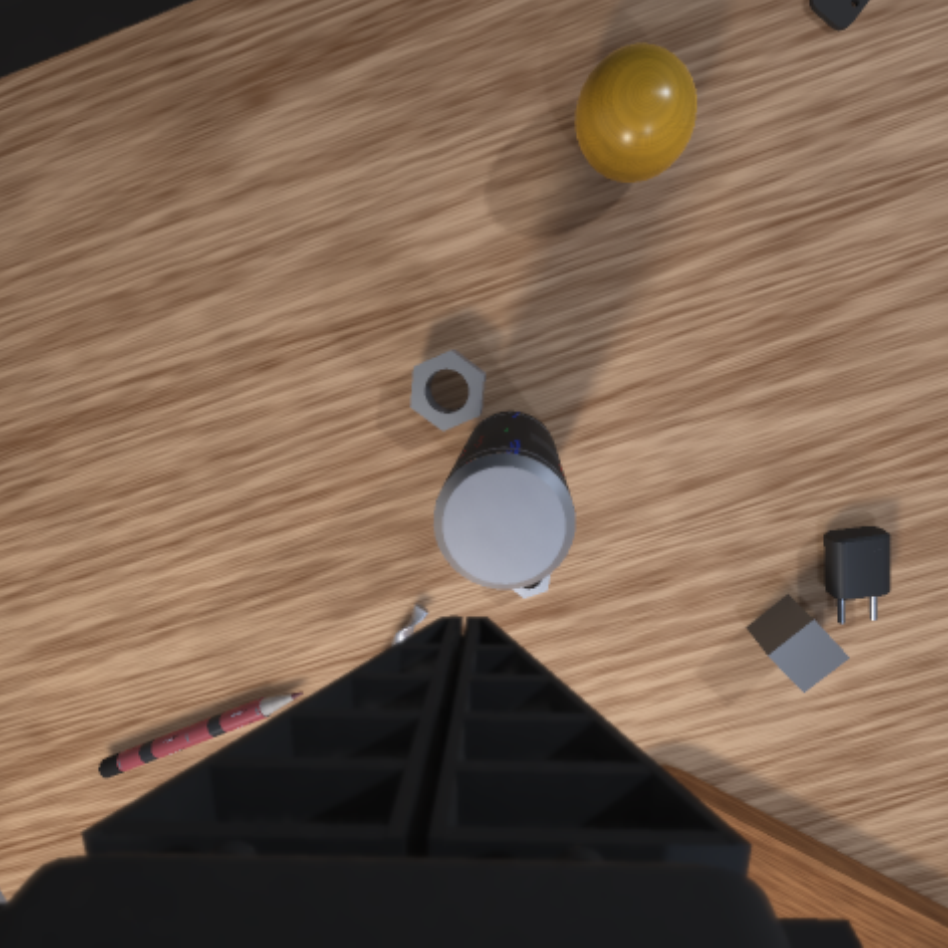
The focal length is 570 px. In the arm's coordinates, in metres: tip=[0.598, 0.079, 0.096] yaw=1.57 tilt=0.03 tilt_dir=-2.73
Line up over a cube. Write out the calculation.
Cube: pixel (796, 643)
Where the gripper would land: (488, 523)
Error right in the image ≈ 0.170 m
Error up in the image ≈ -0.101 m
Image right, in the arm's axes = (cos(yaw), sin(yaw)) = (cos(1.57), sin(1.57)) = (0.001, 1.000)
Image up, in the arm's axes = (-sin(yaw), cos(yaw)) = (-1.000, 0.001)
Move = error right * image right + error up * image up = 0.170 * (0.001, 1.000) + (-0.101) * (-1.000, 0.001) = (0.101, 0.170) m
New position = tip + move = (0.598, 0.079) + (0.101, 0.170) = (0.699, 0.249) m
Distance to move = sqrt(0.101^2 + 0.170^2) = 0.198 m
Already lined up (within 0.02 m)? 0.198 >= 0.02, so no
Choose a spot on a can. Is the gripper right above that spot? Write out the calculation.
Can: pixel (505, 505)
Where the gripper would land: (488, 523)
Error right in the image ≈ 0.006 m
Error up in the image ≈ 0.008 m
Image right, in the arm's axes = (cos(yaw), sin(yaw)) = (cos(1.57), sin(1.57)) = (0.001, 1.000)
Image up, in the arm's axes = (-sin(yaw), cos(yaw)) = (-1.000, 0.001)
Move = error right * image right + error up * image up = 0.006 * (0.001, 1.000) + 0.008 * (-1.000, 0.001) = (-0.008, 0.006) m
New position = tip + move = (0.598, 0.079) + (-0.008, 0.006) = (0.590, 0.085) m
Distance to move = sqrt((-0.008)^2 + 0.006^2) = 0.010 m
Lined up (within 0.02 m)? 0.010 < 0.02, so yes
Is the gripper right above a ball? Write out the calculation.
Ball: pixel (635, 113)
Where the gripper would land: (488, 523)
Error right in the image ≈ 0.058 m
Error up in the image ≈ 0.163 m
Image right, in the arm's axes = (cos(yaw), sin(yaw)) = (cos(1.57), sin(1.57)) = (0.001, 1.000)
Image up, in the arm's axes = (-sin(yaw), cos(yaw)) = (-1.000, 0.001)
Move = error right * image right + error up * image up = 0.058 * (0.001, 1.000) + 0.163 * (-1.000, 0.001) = (-0.163, 0.058) m
New position = tip + move = (0.598, 0.079) + (-0.163, 0.058) = (0.435, 0.137) m
Distance to move = sqrt((-0.163)^2 + 0.058^2) = 0.173 m
Lined up (within 0.02 m)? 0.173 >= 0.02, so no
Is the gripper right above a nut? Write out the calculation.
Nut: pixel (426, 398)
Where the gripper would land: (488, 523)
Error right in the image ≈ -0.041 m
Error up in the image ≈ 0.034 m
Image right, in the arm's axes = (cos(yaw), sin(yaw)) = (cos(1.57), sin(1.57)) = (0.001, 1.000)
Image up, in the arm's axes = (-sin(yaw), cos(yaw)) = (-1.000, 0.001)
Move = error right * image right + error up * image up = -0.041 * (0.001, 1.000) + 0.034 * (-1.000, 0.001) = (-0.034, -0.041) m
New position = tip + move = (0.598, 0.079) + (-0.034, -0.041) = (0.564, 0.038) m
Distance to move = sqrt((-0.034)^2 + (-0.041)^2) = 0.053 m
Lined up (within 0.02 m)? 0.053 >= 0.02, so no
